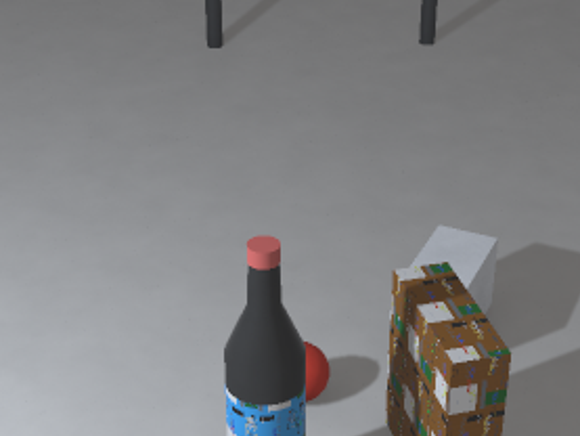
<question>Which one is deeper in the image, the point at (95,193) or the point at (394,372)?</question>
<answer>point at (95,193)</answer>
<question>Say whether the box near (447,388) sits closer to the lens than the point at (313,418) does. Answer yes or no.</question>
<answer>yes</answer>
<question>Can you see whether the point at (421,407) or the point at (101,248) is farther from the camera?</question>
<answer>point at (101,248)</answer>
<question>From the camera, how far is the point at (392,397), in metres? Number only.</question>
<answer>1.34</answer>
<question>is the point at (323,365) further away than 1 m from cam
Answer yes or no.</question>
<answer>yes</answer>
